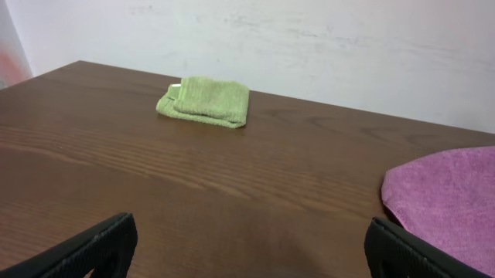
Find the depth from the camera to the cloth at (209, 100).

0.482 meters

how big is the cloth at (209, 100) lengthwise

0.159 meters

